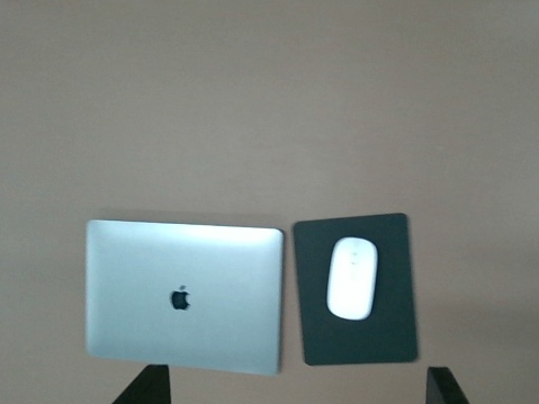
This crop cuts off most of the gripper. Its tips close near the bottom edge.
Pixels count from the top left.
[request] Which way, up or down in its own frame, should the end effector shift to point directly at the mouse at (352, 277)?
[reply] down
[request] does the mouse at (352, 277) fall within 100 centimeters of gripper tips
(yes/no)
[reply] yes
